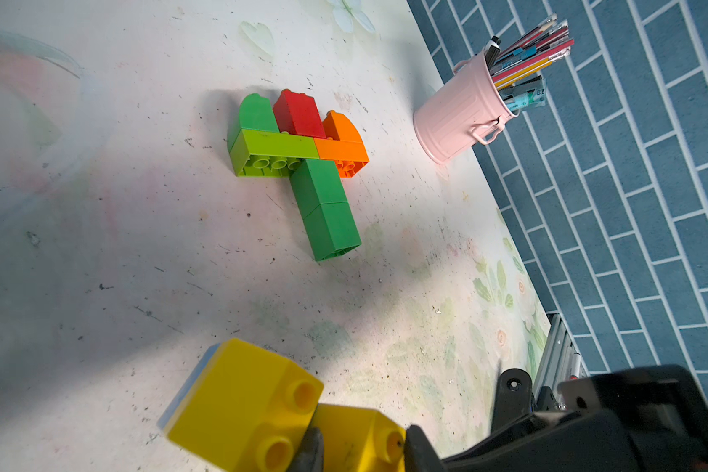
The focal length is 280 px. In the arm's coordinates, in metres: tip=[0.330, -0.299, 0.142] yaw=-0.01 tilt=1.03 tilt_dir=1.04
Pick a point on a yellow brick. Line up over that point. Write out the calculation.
Yellow brick: at (363, 452)
Going straight down, the gripper lands at: (364, 431)
Gap right in the image ≈ -0.009 m
Gap up in the image ≈ -0.003 m
Image right, in the arm's axes = (cos(yaw), sin(yaw)) = (cos(-0.01), sin(-0.01)) = (1.000, -0.010)
Image up, in the arm's axes = (-sin(yaw), cos(yaw)) = (0.010, 1.000)
Move = gap right * image right + gap up * image up = -0.009 * (1.000, -0.010) + (-0.003) * (0.010, 1.000) = (-0.009, -0.003) m
New position = tip + move = (0.330, -0.299) + (-0.009, -0.003) = (0.321, -0.302) m
Length of the move = sqrt((-0.009)^2 + (-0.003)^2) = 0.009 m
Lined up to begin with (within 0.02 m)? 0.009 < 0.02, so yes
